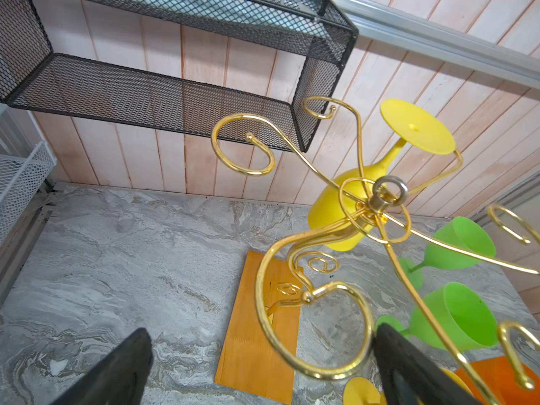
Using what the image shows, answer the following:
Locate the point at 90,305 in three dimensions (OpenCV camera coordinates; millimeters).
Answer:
(-284, 151, 345)

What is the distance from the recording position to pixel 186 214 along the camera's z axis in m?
0.480

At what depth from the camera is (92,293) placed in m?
0.355

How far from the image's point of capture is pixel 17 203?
0.885 ft

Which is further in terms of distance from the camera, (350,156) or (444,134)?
(350,156)

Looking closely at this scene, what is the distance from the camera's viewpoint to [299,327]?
1.340ft

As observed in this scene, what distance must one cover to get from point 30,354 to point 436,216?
95.2 cm

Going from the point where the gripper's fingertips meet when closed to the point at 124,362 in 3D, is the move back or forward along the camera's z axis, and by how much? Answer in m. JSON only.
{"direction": "back", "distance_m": 0.020}

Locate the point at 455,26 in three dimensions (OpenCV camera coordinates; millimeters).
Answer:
(275, -246, 352)

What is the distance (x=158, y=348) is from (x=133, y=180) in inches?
12.79

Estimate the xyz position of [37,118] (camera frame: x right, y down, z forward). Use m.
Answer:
(-0.395, -0.134, 0.375)

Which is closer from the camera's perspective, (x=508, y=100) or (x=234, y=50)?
(x=234, y=50)

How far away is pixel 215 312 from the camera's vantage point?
38.7 cm

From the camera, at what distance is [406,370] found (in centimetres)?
7.4

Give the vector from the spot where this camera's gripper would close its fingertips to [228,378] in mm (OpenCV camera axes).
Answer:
(-59, 190, 232)

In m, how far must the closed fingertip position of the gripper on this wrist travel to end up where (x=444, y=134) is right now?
0.217

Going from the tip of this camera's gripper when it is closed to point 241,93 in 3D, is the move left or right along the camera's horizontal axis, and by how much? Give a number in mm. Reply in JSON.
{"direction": "left", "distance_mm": 39}

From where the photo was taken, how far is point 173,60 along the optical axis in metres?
0.338

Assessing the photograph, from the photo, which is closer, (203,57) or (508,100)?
(203,57)

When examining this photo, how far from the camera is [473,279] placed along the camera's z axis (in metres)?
0.588

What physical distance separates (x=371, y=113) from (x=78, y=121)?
528 millimetres

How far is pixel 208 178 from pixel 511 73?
0.548 meters

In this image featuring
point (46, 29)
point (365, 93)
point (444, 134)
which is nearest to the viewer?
point (444, 134)

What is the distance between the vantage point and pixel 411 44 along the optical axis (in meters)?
0.316

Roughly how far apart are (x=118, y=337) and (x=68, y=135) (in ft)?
1.122

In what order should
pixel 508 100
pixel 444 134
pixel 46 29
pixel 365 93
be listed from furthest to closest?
pixel 508 100 → pixel 365 93 → pixel 46 29 → pixel 444 134

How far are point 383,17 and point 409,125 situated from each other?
18.8 cm
